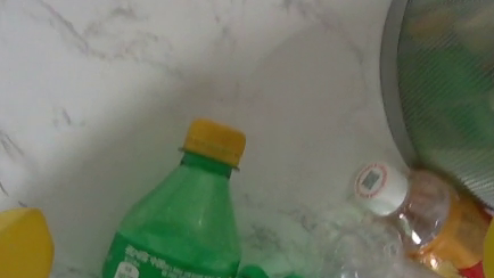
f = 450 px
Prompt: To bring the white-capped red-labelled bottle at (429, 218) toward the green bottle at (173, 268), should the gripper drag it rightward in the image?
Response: no

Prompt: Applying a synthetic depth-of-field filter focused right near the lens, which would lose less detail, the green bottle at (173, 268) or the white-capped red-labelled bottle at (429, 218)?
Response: the green bottle

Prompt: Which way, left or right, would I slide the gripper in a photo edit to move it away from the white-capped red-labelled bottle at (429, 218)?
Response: left

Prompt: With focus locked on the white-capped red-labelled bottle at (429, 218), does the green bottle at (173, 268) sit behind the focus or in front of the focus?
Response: in front of the focus

